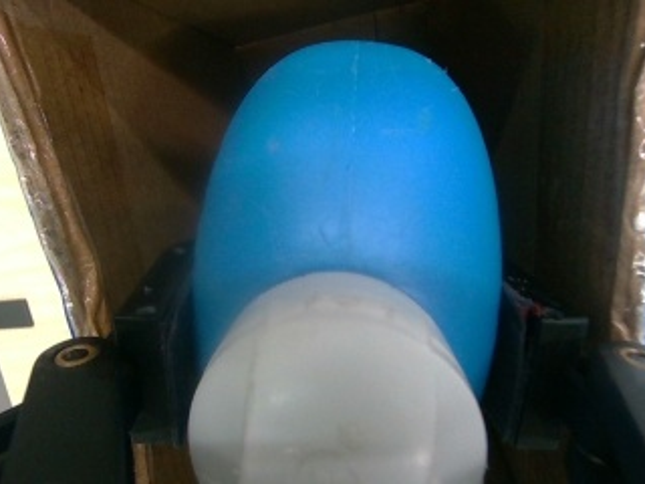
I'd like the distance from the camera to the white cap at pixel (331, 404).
5 cm

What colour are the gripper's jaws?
The gripper's jaws are black.

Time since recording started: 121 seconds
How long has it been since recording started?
121 seconds

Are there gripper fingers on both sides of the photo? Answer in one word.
Yes

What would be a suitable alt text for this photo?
A blue bottle with a white cap sits between black gripper jaws inside a cardboard box.

